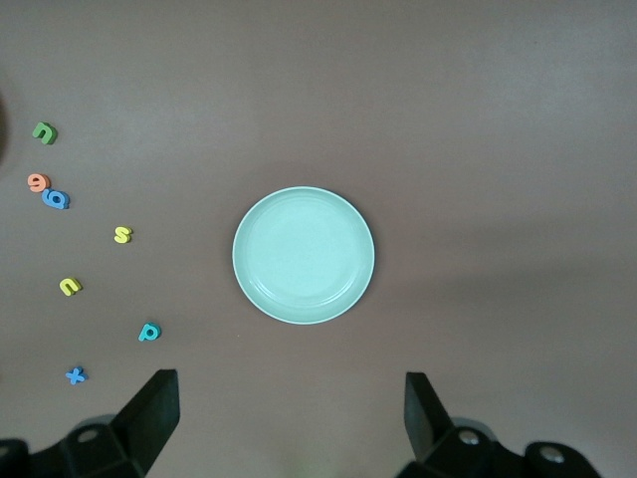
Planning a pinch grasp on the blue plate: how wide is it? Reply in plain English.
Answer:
The physical width of the blue plate comes out to 19.7cm.
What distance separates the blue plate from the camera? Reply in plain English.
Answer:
The blue plate is at a depth of 55.5cm.
